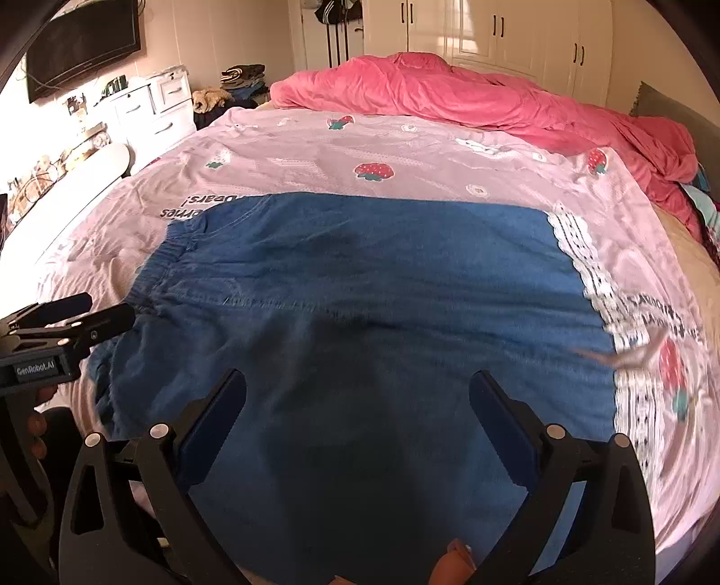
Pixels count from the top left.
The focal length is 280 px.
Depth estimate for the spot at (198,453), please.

6.3cm

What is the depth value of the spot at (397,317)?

18.8cm

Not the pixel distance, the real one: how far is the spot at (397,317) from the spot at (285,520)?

15.0cm

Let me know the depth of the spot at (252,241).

25.2cm

